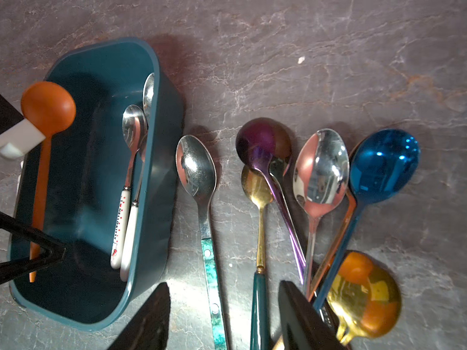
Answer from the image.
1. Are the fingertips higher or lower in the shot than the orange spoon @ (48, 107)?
Lower
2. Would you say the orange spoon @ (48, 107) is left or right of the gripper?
Left
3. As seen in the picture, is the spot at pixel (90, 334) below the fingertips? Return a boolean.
True
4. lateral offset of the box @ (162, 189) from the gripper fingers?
Left 6.0cm
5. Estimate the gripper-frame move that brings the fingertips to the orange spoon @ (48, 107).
Left 17.6cm; up 5.6cm; forward 14.7cm
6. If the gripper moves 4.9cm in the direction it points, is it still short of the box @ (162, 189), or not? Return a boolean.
True
